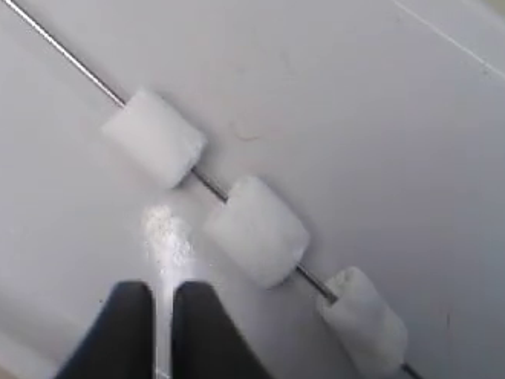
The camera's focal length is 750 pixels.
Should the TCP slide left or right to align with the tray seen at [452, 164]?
The tray seen at [452, 164]? right.

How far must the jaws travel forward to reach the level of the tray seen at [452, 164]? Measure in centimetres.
The tray seen at [452, 164]: 13.7 centimetres.

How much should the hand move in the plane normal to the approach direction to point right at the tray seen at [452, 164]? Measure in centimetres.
Move 9.8 centimetres right and 2.9 centimetres down.

